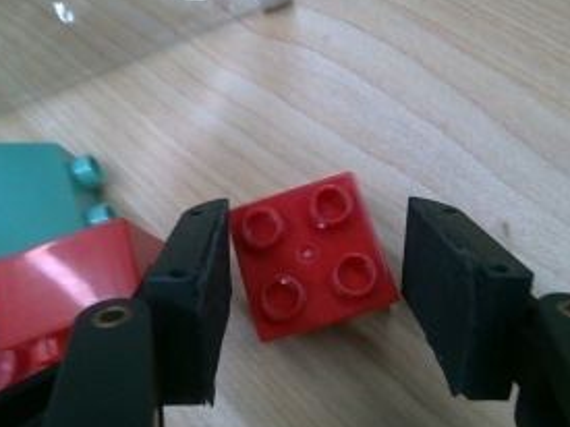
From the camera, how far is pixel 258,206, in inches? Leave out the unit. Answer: 3.6
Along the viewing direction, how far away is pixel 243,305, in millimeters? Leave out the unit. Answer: 109
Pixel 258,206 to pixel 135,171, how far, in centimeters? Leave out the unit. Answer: 5.7
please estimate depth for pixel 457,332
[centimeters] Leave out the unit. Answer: 7.4
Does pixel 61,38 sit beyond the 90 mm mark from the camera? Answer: yes
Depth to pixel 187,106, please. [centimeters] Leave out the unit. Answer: 13.6
